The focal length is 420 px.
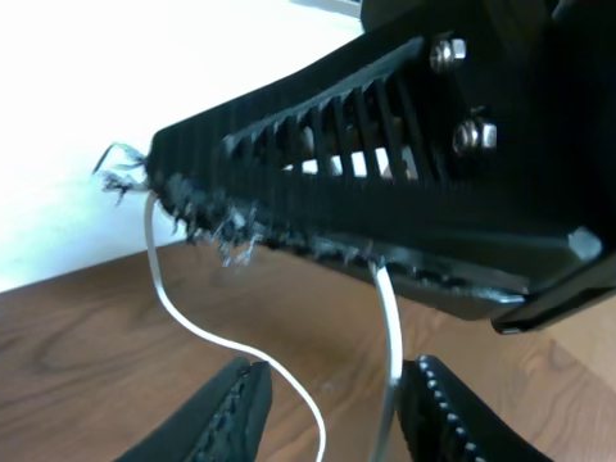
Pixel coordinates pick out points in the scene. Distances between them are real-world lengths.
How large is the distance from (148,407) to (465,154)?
474mm

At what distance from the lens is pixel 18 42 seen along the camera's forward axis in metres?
0.341

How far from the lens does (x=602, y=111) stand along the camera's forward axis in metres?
0.062

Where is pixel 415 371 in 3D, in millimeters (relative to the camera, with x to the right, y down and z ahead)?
(21, 27, 79)

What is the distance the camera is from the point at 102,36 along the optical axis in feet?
1.245

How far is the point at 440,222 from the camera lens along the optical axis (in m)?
0.067

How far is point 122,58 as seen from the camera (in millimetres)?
404

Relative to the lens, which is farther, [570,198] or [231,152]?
[231,152]

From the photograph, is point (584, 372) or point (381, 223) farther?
point (584, 372)

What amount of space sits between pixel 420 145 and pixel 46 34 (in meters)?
0.382

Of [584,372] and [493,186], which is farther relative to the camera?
[584,372]

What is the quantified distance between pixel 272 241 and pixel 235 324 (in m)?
0.524

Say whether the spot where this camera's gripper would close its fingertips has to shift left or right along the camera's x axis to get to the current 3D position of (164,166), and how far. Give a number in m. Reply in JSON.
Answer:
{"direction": "left", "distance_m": 0.033}

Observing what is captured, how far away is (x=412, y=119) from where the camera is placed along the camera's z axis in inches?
3.39

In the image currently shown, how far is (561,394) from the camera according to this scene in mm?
731

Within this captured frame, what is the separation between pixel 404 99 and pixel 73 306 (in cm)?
52.9

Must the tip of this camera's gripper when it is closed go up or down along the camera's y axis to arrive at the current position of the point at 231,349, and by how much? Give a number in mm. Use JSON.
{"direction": "down", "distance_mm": 119}

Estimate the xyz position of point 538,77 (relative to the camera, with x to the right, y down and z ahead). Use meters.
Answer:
(0.042, -0.028, 0.073)

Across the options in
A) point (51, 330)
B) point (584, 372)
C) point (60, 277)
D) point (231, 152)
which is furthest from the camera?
point (584, 372)

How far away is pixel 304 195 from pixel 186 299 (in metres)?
0.539

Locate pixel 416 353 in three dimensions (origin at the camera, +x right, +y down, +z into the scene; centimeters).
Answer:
(17.8, 20.0, 66.9)

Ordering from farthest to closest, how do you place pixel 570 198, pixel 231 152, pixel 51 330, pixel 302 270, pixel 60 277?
pixel 302 270, pixel 60 277, pixel 51 330, pixel 231 152, pixel 570 198

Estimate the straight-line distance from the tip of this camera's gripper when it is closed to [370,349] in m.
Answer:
0.569

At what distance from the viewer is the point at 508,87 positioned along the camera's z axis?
74 mm

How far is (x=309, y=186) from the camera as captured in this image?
76 millimetres

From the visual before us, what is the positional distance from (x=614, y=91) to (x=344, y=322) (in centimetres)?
62.3

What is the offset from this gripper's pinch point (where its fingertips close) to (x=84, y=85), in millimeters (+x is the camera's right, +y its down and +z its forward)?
(-212, -169, 302)
